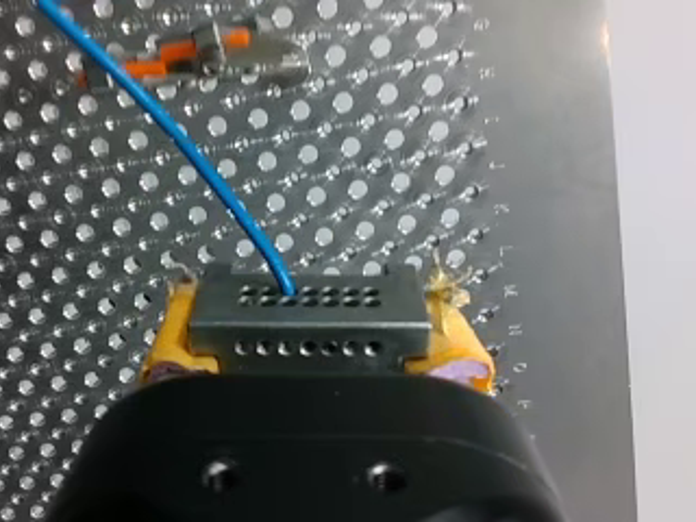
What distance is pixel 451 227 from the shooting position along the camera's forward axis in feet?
1.120

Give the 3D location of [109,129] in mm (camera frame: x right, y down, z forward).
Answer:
(-120, -66, 325)

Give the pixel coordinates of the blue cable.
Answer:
[185,153]

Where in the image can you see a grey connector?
(305, 307)

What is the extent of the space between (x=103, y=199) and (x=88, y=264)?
37mm

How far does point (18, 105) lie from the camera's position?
32.0 cm

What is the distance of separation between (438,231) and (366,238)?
0.122 ft

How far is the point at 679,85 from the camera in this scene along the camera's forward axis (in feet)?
1.075

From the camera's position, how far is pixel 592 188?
12.96 inches

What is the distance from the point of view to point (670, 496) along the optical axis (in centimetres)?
38.3

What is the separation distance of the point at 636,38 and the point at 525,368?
6.80 inches

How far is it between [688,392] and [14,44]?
391 mm

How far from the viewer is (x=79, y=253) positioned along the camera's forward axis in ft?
1.121

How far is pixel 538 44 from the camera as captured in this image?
1.029ft

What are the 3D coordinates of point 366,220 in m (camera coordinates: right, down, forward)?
(0.010, -0.021, 0.345)

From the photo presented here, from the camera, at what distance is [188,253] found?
0.346 m
